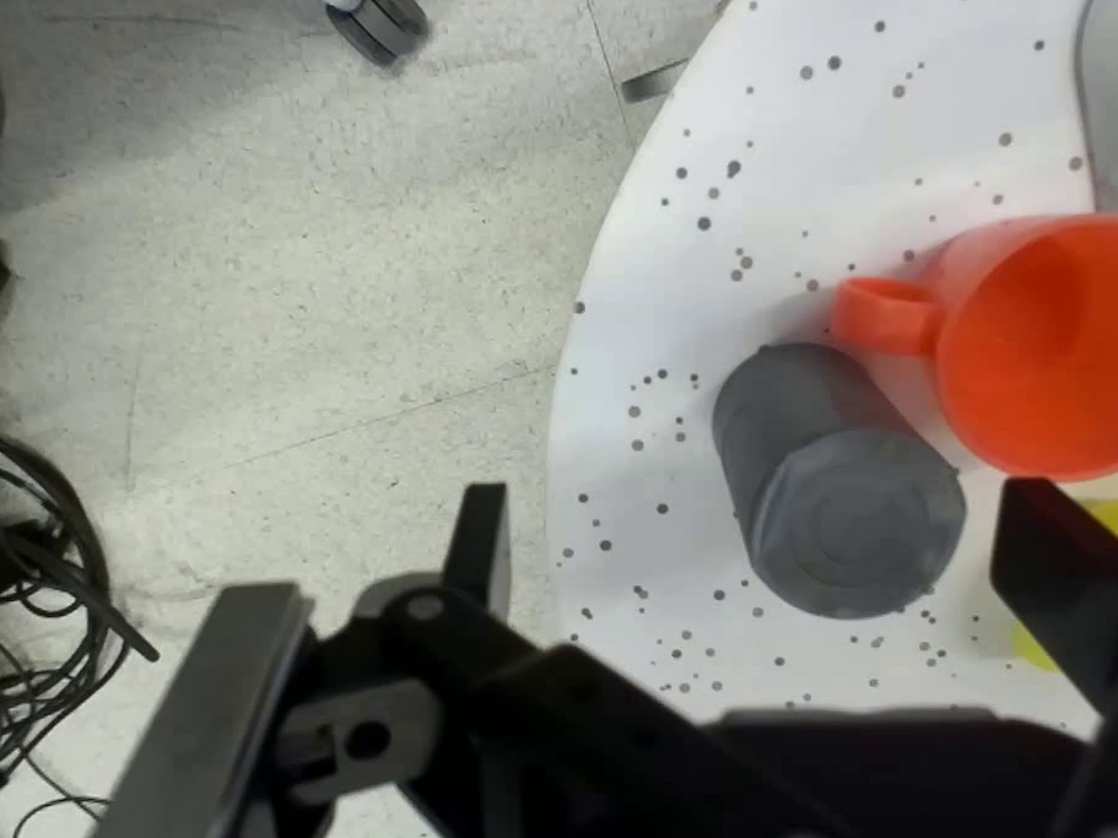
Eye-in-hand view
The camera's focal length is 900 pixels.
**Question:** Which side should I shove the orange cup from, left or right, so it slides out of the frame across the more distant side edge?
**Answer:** right

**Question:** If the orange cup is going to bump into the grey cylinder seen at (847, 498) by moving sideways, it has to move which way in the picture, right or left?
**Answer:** left

